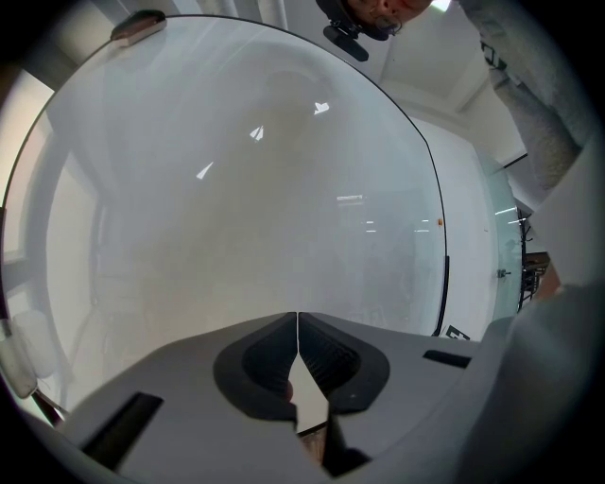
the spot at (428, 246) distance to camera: 0.32 meters.
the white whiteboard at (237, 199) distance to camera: 0.12 meters.
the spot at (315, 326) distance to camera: 0.08 meters.
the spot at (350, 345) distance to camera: 0.06 meters.
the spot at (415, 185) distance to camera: 0.29 meters.
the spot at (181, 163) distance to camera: 0.09 meters.
